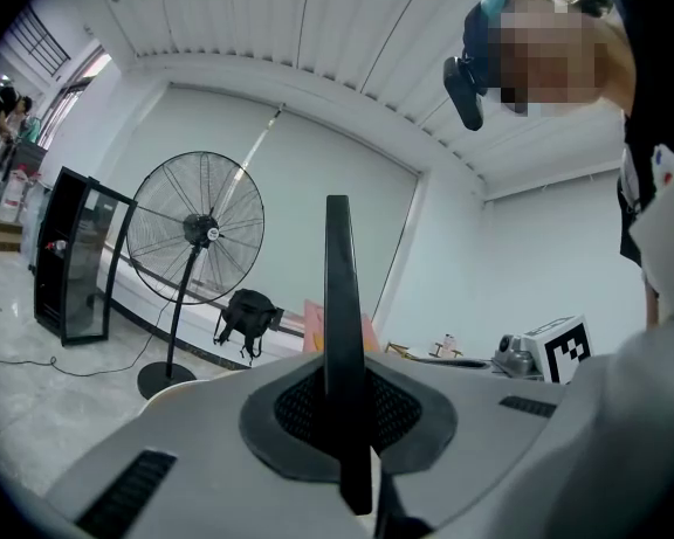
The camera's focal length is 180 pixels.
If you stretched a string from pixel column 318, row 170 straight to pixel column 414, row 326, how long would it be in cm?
182
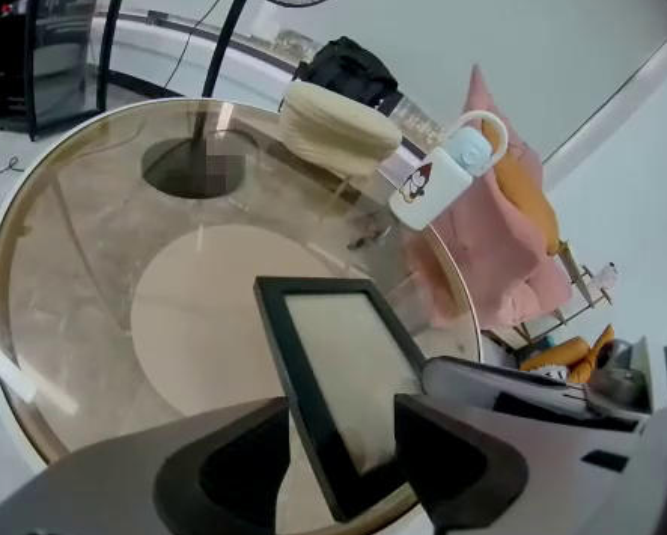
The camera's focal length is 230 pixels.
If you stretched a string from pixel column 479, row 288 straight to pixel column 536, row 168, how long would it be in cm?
82
